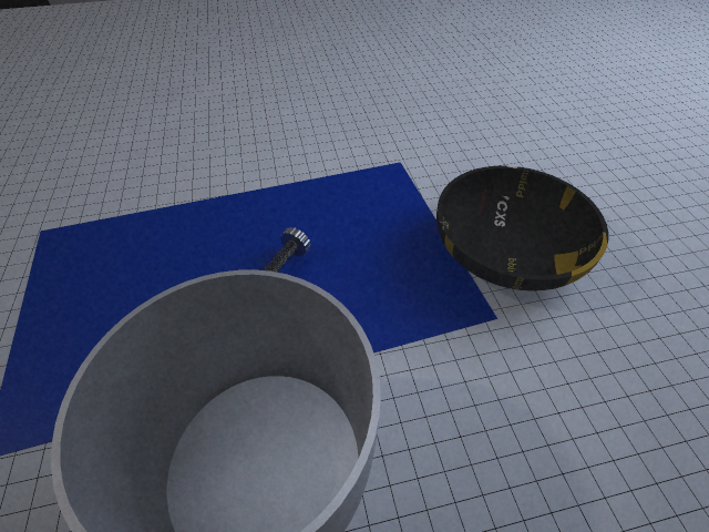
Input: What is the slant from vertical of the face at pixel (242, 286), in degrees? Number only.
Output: 0
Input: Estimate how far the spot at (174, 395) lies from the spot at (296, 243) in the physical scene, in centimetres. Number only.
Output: 16.8
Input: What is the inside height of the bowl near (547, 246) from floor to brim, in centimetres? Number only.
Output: 3.7
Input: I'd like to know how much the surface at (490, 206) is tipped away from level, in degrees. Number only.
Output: 30
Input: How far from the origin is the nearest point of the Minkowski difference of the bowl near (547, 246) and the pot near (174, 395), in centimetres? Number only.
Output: 14.2
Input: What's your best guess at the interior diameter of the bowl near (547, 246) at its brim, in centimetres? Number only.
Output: 13.7
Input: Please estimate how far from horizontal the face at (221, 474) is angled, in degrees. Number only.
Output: 0
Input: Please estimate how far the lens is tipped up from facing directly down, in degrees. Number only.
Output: 41
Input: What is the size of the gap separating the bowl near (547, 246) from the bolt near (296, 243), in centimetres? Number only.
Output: 11.6
